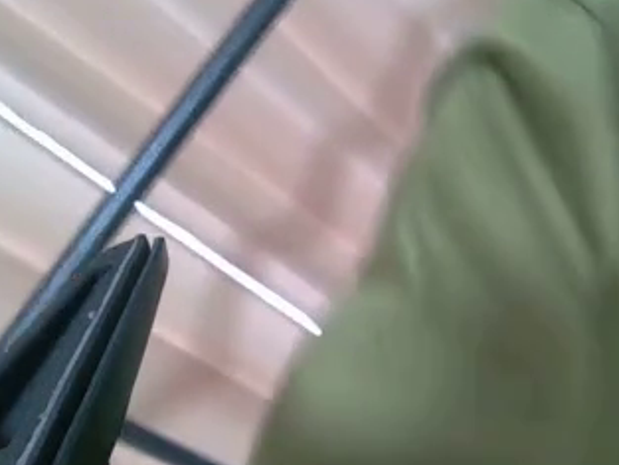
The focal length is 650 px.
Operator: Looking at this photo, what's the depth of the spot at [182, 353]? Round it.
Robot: Approximately 80 cm.
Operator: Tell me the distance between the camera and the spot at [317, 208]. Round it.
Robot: Maybe 82 cm.
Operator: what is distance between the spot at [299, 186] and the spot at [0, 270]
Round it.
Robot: Approximately 34 cm.
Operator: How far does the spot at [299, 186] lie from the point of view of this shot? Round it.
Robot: It's roughly 80 cm from the lens.
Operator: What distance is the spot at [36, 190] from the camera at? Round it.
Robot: It's roughly 68 cm from the lens.
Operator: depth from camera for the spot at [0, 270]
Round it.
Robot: That's 70 cm.
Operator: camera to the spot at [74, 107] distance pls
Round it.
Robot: Close to 68 cm.
